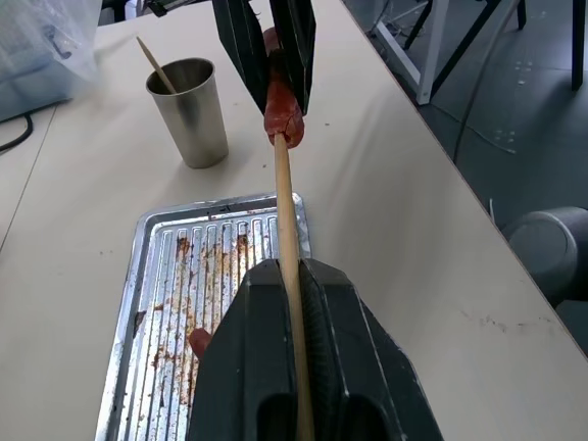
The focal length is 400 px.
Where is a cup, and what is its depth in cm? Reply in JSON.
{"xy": [192, 114], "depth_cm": 34.1}
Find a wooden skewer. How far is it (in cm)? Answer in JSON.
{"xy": [287, 214], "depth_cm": 11.4}
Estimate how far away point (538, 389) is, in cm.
20.9
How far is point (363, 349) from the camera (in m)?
0.064
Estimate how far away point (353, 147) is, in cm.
37.1
